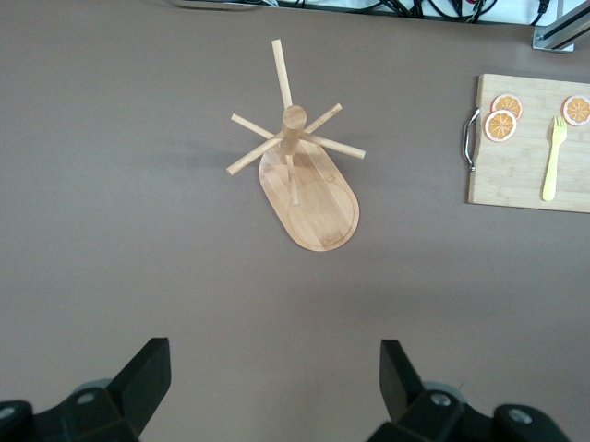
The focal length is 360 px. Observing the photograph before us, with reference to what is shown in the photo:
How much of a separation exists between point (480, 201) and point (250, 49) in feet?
1.64

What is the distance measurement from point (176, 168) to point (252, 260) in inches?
8.36

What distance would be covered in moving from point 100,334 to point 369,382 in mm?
503

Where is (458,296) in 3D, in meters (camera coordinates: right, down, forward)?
(0.312, 0.145, 0.676)

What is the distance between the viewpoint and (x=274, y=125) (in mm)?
645

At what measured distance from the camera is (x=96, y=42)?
24.49 inches

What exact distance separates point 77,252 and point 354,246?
49.5 cm

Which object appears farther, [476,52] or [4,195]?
[476,52]

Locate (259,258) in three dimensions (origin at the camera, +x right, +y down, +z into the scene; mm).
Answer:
(-64, 69, 651)

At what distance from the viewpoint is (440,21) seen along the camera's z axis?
0.66 metres

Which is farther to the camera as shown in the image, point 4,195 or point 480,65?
point 480,65

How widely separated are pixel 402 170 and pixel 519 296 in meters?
0.34

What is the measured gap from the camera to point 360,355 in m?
0.67

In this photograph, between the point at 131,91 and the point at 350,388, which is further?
the point at 350,388

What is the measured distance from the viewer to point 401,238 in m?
0.67

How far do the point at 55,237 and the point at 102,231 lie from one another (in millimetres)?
82

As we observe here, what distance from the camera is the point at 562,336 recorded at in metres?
0.69

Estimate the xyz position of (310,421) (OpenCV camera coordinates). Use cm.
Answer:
(3.0, 37.8, 66.6)

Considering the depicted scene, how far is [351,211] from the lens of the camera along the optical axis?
2.124 feet

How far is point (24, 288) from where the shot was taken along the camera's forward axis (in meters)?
0.63

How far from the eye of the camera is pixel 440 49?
2.159 ft
